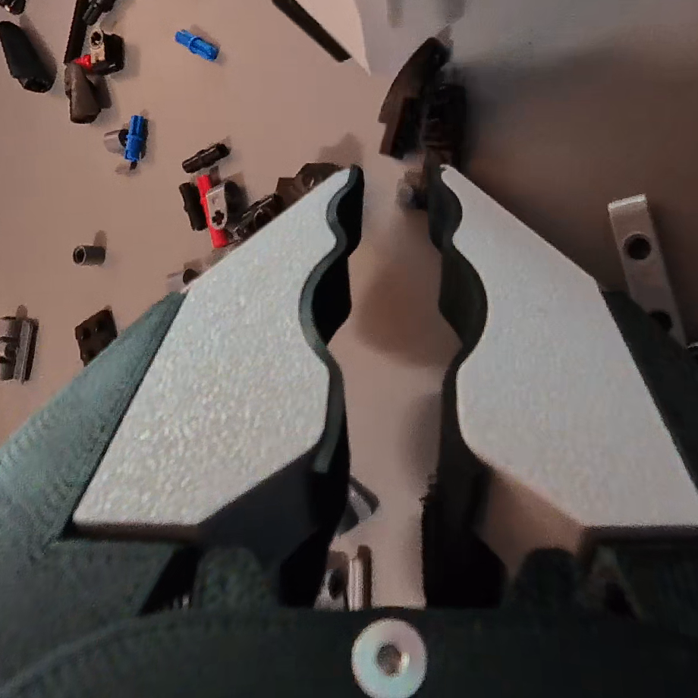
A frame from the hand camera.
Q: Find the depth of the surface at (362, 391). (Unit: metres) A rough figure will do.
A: Looks like 0.17 m.
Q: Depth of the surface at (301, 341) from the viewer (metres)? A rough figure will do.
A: Around 0.09 m.
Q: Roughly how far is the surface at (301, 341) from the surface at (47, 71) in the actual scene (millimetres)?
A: approx 218 mm
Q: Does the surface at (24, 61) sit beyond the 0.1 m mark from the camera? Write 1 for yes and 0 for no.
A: 1
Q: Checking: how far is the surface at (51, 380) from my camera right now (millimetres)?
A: Roughly 247 mm.
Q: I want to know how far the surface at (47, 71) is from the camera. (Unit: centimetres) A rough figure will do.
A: 24 cm or so.
